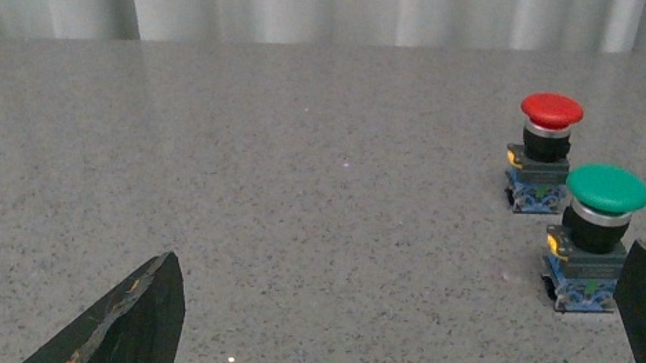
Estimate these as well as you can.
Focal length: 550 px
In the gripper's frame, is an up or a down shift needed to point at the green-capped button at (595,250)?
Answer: down
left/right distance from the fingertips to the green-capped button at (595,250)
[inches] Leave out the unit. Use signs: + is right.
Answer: +4.7
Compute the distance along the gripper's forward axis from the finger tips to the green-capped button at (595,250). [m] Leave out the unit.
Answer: 0.137
